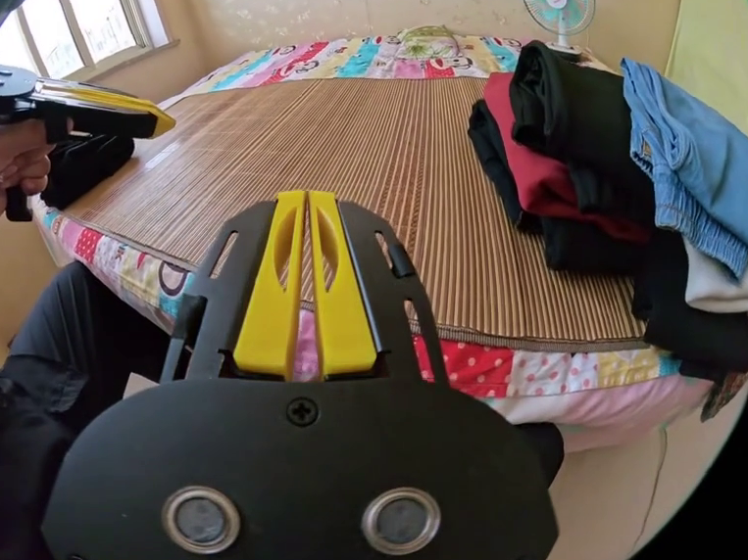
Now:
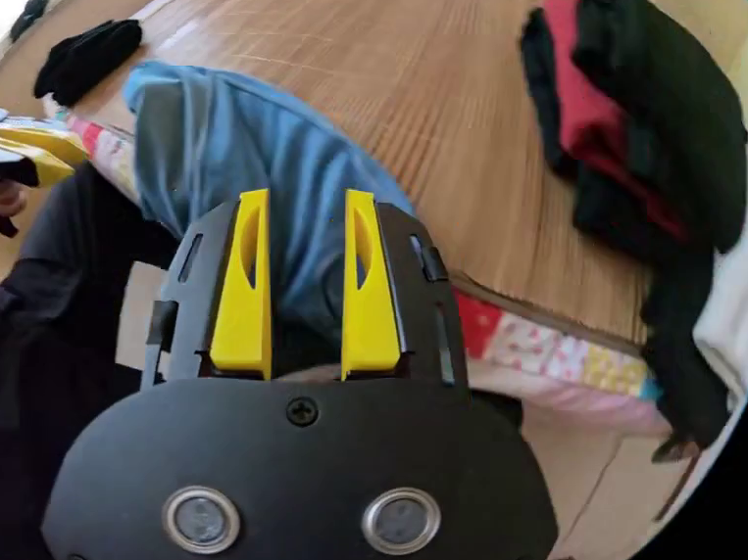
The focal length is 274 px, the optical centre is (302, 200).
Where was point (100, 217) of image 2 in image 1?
[94, 326]
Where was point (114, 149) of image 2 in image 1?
[116, 255]
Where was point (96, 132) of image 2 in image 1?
[94, 237]
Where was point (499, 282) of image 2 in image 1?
[501, 328]
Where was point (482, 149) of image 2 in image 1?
[458, 227]
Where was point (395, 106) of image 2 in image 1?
[378, 205]
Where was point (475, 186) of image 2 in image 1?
[459, 258]
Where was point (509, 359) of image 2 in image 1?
[531, 390]
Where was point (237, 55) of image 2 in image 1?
[228, 171]
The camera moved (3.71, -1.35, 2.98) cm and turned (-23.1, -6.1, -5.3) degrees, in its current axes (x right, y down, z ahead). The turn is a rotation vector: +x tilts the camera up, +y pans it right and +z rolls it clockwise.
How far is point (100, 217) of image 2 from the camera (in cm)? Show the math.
Same point in image 1: (94, 326)
Lens distortion: too large to triangulate
Estimated depth ≈ 39.1 cm
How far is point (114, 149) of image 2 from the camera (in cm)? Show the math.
Same point in image 1: (116, 255)
Lens distortion: too large to triangulate
Estimated depth ≈ 36.9 cm
